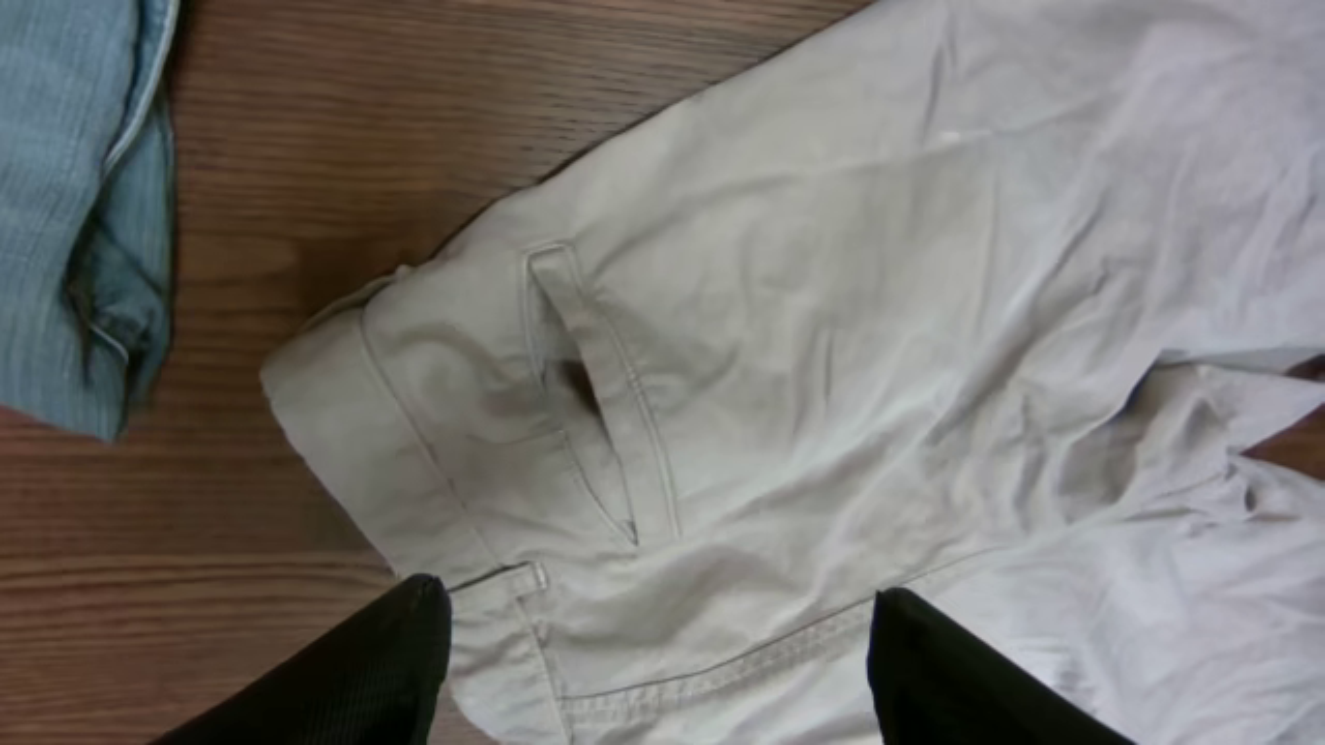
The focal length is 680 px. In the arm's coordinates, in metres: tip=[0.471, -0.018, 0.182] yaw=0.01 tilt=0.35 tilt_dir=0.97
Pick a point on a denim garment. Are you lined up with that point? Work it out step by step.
Denim garment: at (85, 123)
Spot straight below the gripper: (572, 382)
Offset right in the image: about -0.141 m
Offset up in the image: about 0.087 m
Image right, in the arm's axes = (cos(yaw), sin(yaw)) = (cos(0.01), sin(0.01)) = (1.000, 0.010)
Image up, in the arm's axes = (-sin(yaw), cos(yaw)) = (-0.010, 1.000)
Move = offset right * image right + offset up * image up = -0.141 * (1.000, 0.010) + 0.087 * (-0.010, 1.000) = (-0.142, 0.086) m
Goal = tip + move = (0.471, -0.018) + (-0.142, 0.086) = (0.329, 0.068) m
Distance to move = sqrt((-0.142)^2 + 0.086^2) = 0.166 m
Lined up (within 0.02 m)? 0.166 >= 0.02, so no
